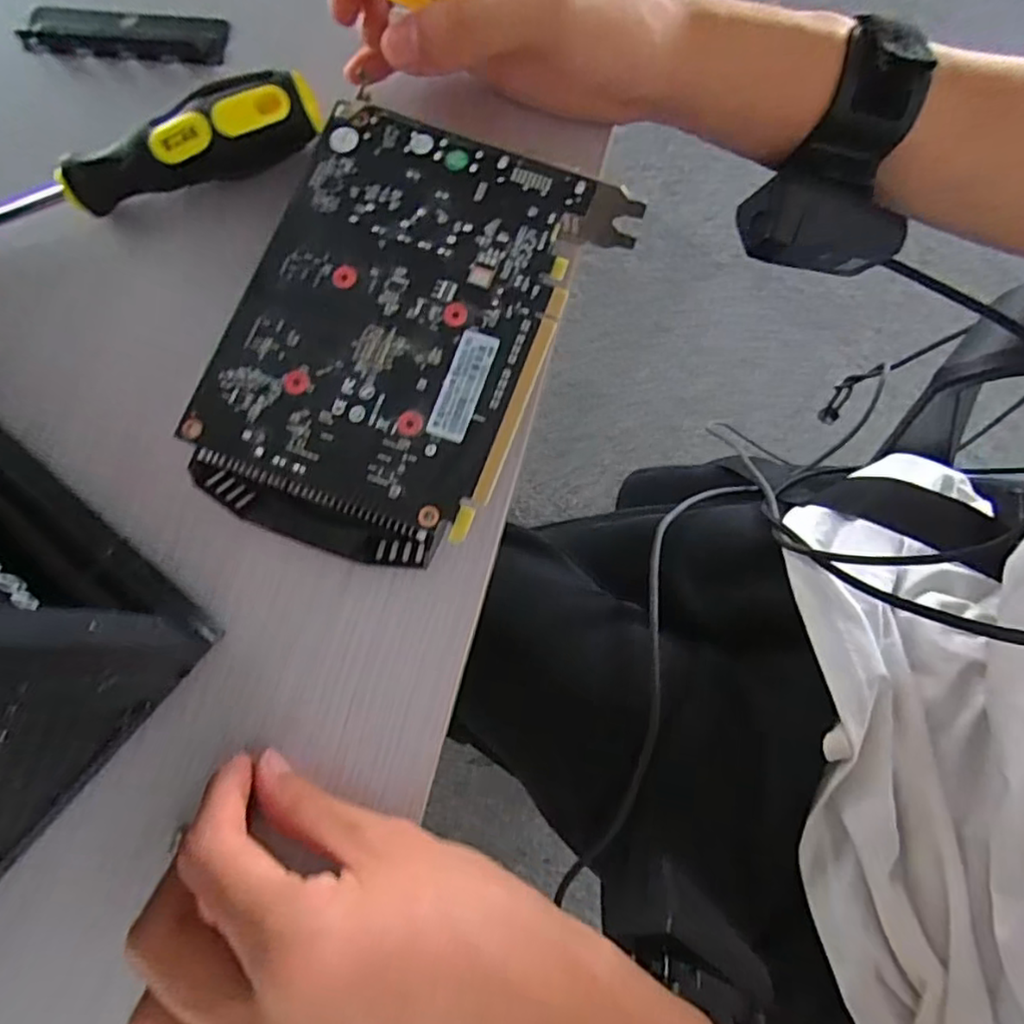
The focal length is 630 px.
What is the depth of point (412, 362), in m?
0.23
